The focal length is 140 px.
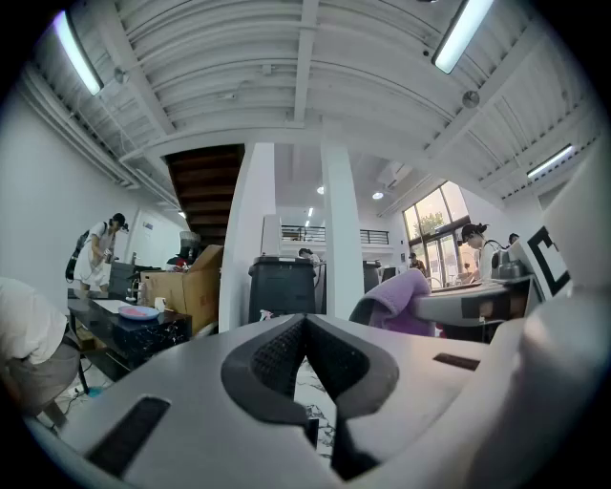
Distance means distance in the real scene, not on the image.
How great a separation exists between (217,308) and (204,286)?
298mm

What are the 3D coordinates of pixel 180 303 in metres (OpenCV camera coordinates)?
(-0.848, 0.392, 0.772)

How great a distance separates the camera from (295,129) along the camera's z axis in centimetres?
132.5

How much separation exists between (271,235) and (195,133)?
1747 millimetres

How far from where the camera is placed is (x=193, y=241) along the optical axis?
2187 mm

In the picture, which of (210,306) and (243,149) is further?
(243,149)

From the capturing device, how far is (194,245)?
2204 millimetres

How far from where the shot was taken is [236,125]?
4.020ft

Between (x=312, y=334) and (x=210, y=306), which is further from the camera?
(x=210, y=306)

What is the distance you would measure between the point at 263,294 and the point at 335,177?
112.7 centimetres

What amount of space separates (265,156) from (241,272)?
6.344 ft

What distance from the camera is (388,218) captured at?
19.607ft

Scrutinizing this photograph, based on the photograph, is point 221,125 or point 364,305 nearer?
point 364,305

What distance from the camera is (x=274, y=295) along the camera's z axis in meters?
1.09

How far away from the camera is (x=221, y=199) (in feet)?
7.19

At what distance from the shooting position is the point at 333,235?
996 mm

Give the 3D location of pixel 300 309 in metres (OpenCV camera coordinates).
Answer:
(-0.039, 0.516, 1.110)

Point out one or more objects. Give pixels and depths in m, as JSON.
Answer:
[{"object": "cloth", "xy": [407, 302], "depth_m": 0.128}]
